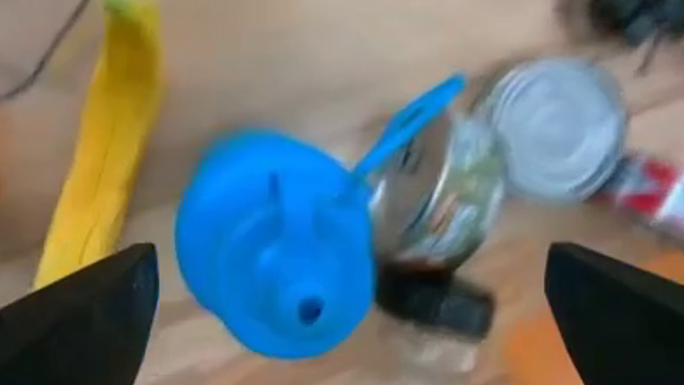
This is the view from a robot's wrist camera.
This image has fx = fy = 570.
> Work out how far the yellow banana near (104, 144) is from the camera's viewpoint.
0.288 m
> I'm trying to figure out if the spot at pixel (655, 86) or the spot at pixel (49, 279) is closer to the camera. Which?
the spot at pixel (49, 279)
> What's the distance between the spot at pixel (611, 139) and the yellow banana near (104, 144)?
0.287 m
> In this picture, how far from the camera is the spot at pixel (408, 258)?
0.291 m
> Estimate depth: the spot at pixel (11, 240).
0.307 m
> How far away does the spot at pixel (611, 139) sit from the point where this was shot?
0.340 m
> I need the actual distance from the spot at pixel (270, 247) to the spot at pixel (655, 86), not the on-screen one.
0.329 m
